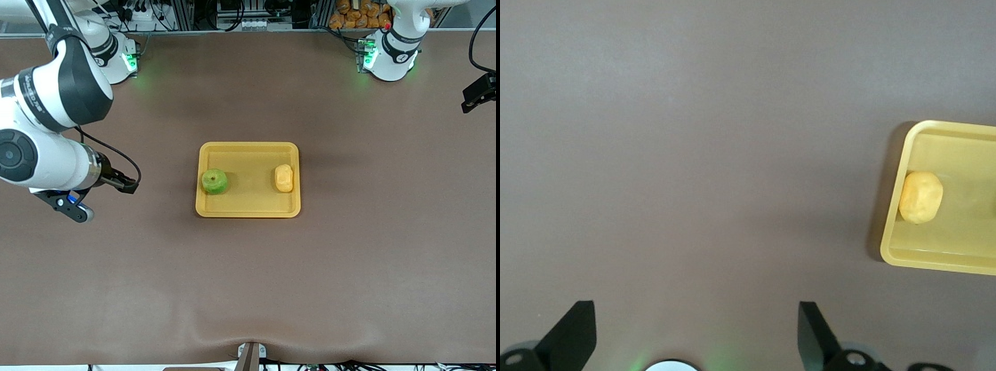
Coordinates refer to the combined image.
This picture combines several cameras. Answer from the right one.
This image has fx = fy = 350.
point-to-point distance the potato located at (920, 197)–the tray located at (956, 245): 14.9 centimeters
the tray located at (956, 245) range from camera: 62.8 centimeters
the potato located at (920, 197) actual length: 8.8 centimeters
